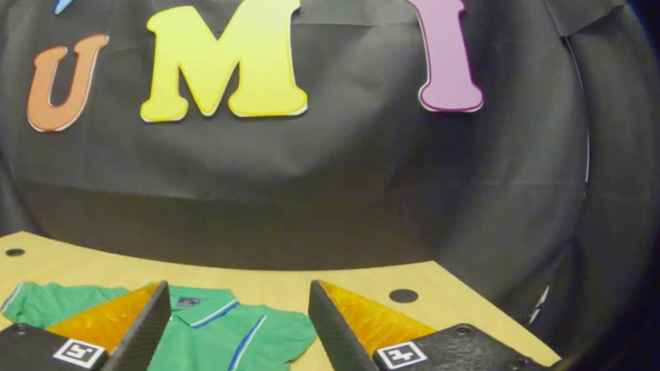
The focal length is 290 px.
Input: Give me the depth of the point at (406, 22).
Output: The distance between the lens and the point at (406, 22) is 49.2 centimetres.
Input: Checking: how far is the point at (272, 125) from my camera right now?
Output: Measured from the camera, the point at (272, 125) is 50.9 centimetres away.
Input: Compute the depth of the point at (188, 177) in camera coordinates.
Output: Measured from the camera, the point at (188, 177) is 50.3 centimetres away.
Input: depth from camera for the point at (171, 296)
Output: The depth of the point at (171, 296) is 40.5 centimetres.
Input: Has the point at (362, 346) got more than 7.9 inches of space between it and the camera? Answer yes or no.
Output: no
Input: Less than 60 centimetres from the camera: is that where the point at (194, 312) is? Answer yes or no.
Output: yes
